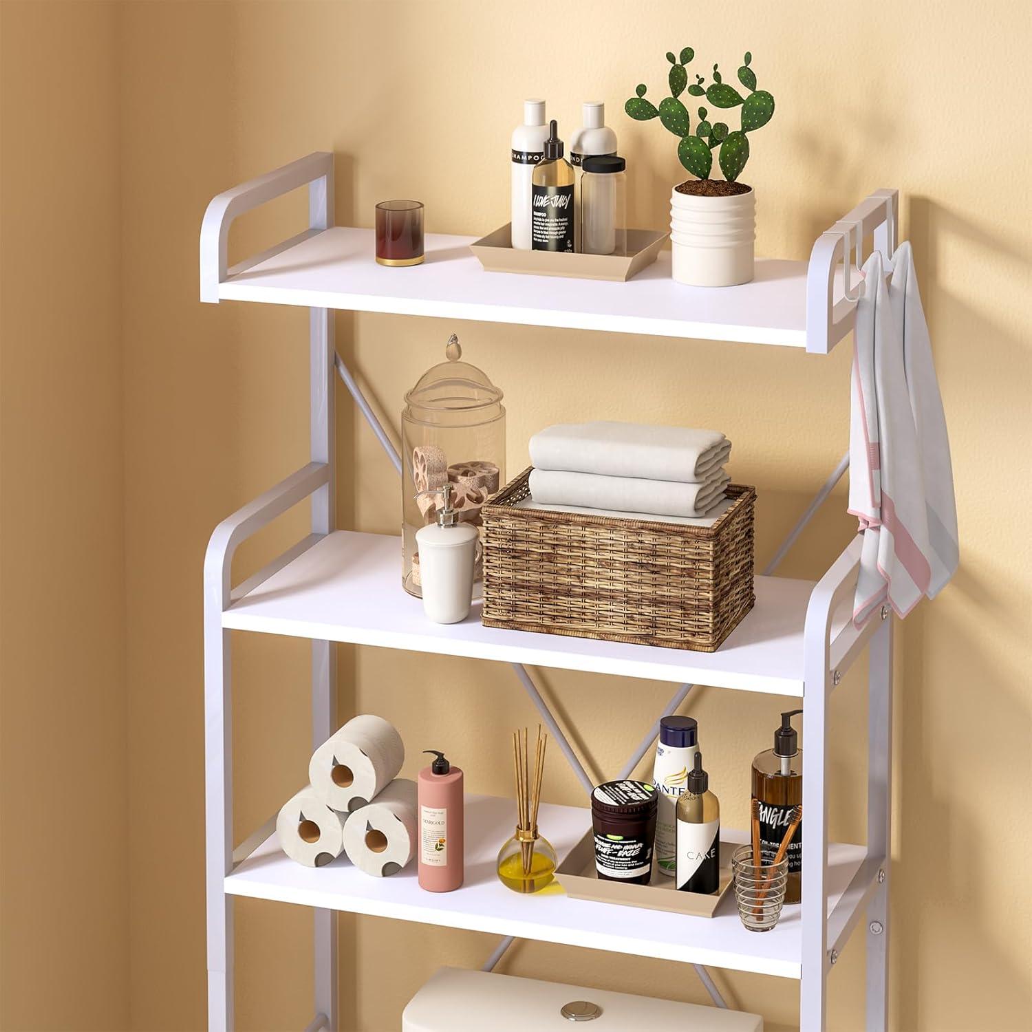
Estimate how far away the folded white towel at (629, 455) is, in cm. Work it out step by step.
Endpoints: (528, 442), (727, 459)
Real span ≈ 22.6 cm
Span in pixels = √((727 - 528)² + (459 - 442)²) = 200 px
Focal length ≈ 3300 px
Depth = focal length · real span / span in pixels = 3300 · 22.6 / 200 = 372.9 cm
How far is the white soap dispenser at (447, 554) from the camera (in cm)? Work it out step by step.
Endpoints: (447, 484), (447, 624)
Real span ≈ 16.3 cm
Span in pixels = 624 - 484 = 140 px
Depth = focal length · real span / span in pixels = 3300 · 16.3 / 140 = 384.2 cm
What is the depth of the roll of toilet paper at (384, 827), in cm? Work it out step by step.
Endpoints: (392, 781), (392, 875)
Real span ≈ 11.6 cm
Span in pixels = 875 - 781 = 94 px
Depth = focal length · real span / span in pixels = 3300 · 11.6 / 94 = 407.2 cm
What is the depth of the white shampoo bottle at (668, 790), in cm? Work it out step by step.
Endpoints: (684, 716), (661, 874)
Real span ≈ 18.7 cm
Span in pixels = √((684 - 661)² + (874 - 716)²) = 160 px
Depth = focal length · real span / span in pixels = 3300 · 18.7 / 160 = 385.7 cm
